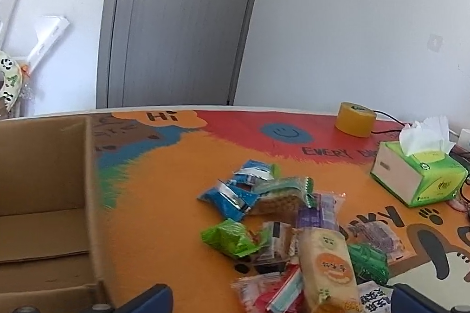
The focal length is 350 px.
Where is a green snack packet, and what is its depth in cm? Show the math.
Position in the image: (228, 237)
Endpoints: (224, 253), (241, 223)
Size in pixels = √((241 − 224)² + (253 − 223)²) = 34 px
Real size ≈ 3.0 cm
Distance = focal length × real size ÷ size in pixels = 350 × 3.0 ÷ 34 = 30.9 cm
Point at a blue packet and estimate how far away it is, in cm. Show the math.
Position in the image: (233, 201)
Endpoints: (214, 186), (248, 211)
Size in pixels = √((248 − 214)² + (211 − 186)²) = 42 px
Real size ≈ 4.4 cm
Distance = focal length × real size ÷ size in pixels = 350 × 4.4 ÷ 42 = 36.7 cm
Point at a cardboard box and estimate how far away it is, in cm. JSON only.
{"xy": [421, 178], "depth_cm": 44.2}
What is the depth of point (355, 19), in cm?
115.5
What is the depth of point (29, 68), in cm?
126.2
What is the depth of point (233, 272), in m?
0.295
